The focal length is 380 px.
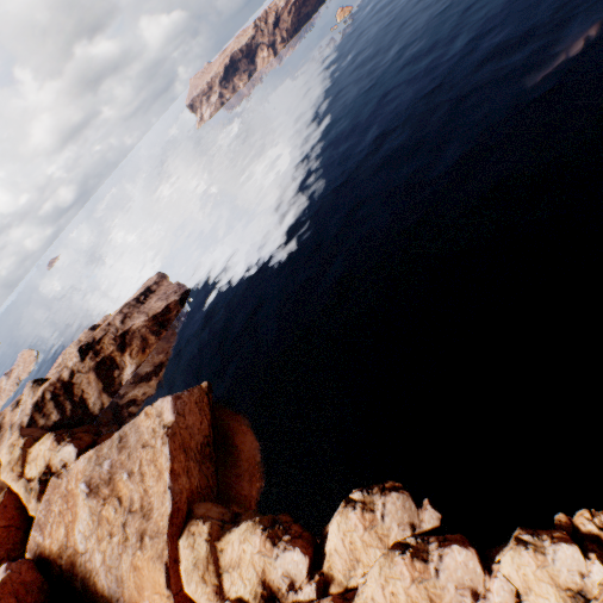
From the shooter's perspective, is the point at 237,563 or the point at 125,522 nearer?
the point at 237,563

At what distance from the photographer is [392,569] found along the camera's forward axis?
77.9 feet

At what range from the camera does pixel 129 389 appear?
227 feet

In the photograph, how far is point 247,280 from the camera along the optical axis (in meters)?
62.3

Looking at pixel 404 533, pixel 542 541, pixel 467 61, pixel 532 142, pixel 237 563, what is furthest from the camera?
pixel 467 61

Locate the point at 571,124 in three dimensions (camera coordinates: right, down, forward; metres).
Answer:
(26.07, -17.31, 36.26)

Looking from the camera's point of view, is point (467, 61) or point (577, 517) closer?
point (577, 517)

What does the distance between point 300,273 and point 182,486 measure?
29.0 m

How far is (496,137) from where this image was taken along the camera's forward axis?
42.1 metres

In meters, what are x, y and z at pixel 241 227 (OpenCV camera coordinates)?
(-12.45, -15.60, 76.72)

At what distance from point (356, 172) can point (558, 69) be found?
26.8 m

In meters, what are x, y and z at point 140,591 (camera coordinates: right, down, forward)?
(-13.89, 24.56, 34.31)

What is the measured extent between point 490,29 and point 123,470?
77455 millimetres

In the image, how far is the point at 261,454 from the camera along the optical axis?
131ft

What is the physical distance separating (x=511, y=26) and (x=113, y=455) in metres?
76.5

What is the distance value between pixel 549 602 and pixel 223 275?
2343 inches

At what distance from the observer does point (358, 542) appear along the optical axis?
27701mm

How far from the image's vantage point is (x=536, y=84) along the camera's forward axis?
139 feet

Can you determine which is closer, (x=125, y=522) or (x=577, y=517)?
(x=577, y=517)

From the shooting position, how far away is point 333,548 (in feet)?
94.2

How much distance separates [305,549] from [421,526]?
28.5 ft

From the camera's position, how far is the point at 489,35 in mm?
54579

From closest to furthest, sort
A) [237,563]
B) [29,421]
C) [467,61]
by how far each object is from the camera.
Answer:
[237,563], [467,61], [29,421]
